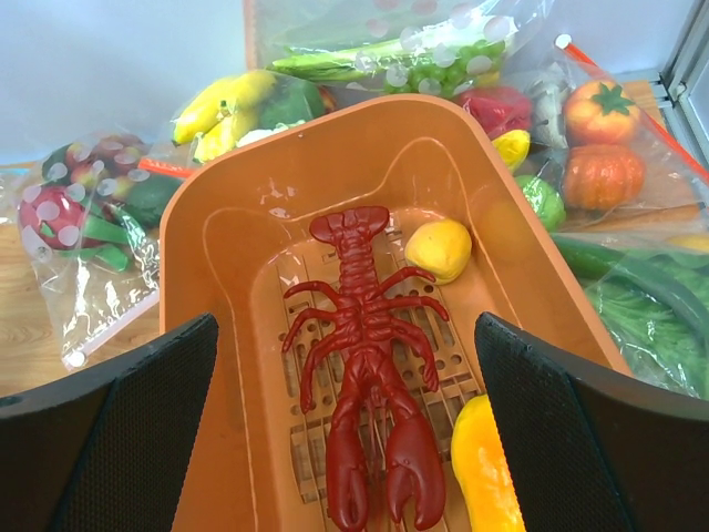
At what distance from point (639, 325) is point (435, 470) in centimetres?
17.6

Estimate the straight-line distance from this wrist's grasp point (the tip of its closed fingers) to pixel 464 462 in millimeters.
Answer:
227

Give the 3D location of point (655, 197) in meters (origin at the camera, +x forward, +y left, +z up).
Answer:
(0.420, -0.303, 0.066)

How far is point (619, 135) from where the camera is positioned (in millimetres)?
428

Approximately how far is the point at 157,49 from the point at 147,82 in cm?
6.3

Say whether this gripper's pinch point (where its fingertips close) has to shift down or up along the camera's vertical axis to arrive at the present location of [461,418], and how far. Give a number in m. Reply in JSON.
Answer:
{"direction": "down", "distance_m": 0.099}

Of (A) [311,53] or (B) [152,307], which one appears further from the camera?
(A) [311,53]

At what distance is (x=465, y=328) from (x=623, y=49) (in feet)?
1.413

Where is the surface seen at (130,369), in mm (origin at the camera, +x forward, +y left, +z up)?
(94, 48, -23)

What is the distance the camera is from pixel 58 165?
0.548 m

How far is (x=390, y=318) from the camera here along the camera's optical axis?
38.8 cm

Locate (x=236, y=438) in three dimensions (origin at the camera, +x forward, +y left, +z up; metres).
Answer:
(0.346, 0.092, -0.141)

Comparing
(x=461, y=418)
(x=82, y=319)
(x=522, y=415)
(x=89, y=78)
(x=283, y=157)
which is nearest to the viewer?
(x=522, y=415)

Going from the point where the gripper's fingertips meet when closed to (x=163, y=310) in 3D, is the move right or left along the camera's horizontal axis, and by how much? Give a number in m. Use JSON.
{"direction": "left", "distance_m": 0.136}

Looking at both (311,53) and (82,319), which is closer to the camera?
(82,319)

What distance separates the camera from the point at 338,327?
396 mm

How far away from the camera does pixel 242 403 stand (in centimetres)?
37.2

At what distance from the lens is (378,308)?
0.393 metres

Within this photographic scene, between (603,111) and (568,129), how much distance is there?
37 millimetres

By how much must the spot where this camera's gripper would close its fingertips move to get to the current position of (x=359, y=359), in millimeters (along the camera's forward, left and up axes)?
(226, -10, -63)

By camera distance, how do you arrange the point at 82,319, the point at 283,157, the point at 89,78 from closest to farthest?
the point at 283,157 → the point at 82,319 → the point at 89,78

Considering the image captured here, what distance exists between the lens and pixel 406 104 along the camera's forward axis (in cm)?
36.8

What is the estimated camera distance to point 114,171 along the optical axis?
0.541m

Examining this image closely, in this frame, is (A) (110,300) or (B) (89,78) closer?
(A) (110,300)

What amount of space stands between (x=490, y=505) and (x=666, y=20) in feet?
1.880

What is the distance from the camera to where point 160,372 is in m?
0.104

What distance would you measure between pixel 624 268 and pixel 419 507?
22.7 cm
